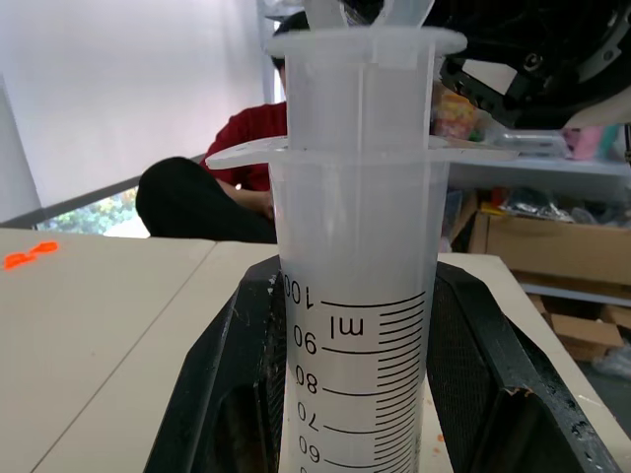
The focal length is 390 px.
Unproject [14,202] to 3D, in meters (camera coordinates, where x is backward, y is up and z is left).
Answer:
(-0.730, 0.069, 0.575)

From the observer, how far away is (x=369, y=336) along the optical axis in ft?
0.249

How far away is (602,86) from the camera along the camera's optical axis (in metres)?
0.112

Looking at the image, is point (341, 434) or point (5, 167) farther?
point (5, 167)

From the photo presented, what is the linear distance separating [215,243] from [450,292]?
1.663 feet

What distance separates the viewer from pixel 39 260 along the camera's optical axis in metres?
0.492

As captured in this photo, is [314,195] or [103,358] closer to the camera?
[314,195]

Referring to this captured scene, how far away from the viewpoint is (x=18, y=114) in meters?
0.726

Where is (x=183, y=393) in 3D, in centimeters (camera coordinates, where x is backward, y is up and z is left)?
(-6.1, -2.5, 2.1)

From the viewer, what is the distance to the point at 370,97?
6.8 centimetres

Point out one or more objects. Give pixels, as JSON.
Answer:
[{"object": "seated person", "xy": [246, 171]}]

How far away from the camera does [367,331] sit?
0.076 meters

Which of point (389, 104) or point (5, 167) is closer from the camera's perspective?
point (389, 104)

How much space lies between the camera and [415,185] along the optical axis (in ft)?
0.232

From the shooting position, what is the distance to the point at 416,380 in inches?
3.31

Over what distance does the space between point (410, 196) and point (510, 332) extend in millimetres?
29
